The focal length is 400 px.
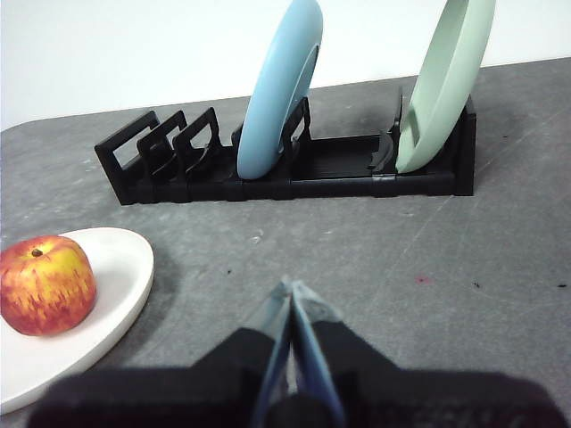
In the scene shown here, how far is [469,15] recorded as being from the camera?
284mm

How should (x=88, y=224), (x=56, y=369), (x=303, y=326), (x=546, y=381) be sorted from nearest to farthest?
1. (x=303, y=326)
2. (x=546, y=381)
3. (x=56, y=369)
4. (x=88, y=224)

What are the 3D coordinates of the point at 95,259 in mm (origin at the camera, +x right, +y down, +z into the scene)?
(-191, 45, 390)

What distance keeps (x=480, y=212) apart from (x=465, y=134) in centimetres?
7.0

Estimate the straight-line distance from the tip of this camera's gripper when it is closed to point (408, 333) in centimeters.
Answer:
15.9

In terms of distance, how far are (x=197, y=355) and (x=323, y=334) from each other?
21.4 centimetres

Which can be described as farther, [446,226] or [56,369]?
[446,226]

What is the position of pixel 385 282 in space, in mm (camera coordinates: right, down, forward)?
(71, 53, 305)

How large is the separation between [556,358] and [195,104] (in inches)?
29.69

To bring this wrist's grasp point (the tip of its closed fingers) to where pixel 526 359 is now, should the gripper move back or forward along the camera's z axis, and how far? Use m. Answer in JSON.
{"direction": "forward", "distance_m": 0.099}

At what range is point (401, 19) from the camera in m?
0.674

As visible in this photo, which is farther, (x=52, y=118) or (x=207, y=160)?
(x=52, y=118)

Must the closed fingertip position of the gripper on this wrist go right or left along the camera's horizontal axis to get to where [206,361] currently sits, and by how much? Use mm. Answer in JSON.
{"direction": "left", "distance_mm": 17}

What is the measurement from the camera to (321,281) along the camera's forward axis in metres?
0.319

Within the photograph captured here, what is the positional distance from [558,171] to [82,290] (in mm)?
432

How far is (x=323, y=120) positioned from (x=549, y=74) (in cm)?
33.9

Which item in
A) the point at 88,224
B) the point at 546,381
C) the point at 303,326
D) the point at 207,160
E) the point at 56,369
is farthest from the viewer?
the point at 207,160

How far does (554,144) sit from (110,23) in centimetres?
78.8

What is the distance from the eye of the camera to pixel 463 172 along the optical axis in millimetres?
371

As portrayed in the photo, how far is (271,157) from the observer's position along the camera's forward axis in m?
0.410

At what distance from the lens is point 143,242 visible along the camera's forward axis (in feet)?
1.212

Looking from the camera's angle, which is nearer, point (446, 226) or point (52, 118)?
point (446, 226)

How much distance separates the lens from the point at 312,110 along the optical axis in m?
0.664

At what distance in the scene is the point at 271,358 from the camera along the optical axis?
0.085 meters

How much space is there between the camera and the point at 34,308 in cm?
28.9

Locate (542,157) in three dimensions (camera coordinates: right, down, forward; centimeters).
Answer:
(25.3, -5.6, 40.9)

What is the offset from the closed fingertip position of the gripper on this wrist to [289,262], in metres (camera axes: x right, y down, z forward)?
(-0.003, 0.017, 0.212)
